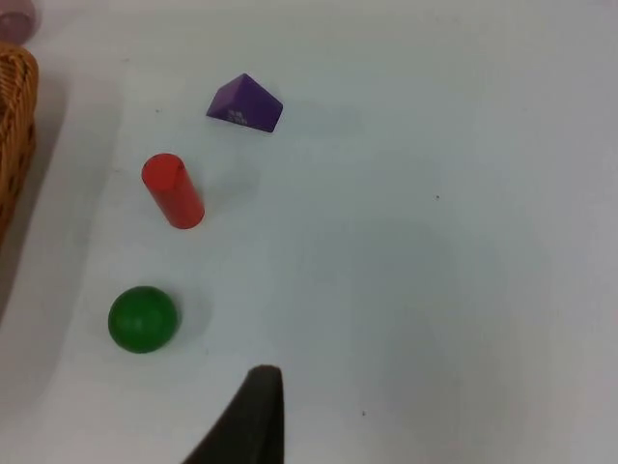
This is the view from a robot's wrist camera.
- In a per-half count of items, which half's total, right or left, does the basket at <17, 65> add to?
[1] right
[2] left
- 2
- After turning the picture upside down, would the red cylinder at <166, 179> end up nearer the top edge than the green ball at <145, 318>?
[1] no
[2] yes
- 1
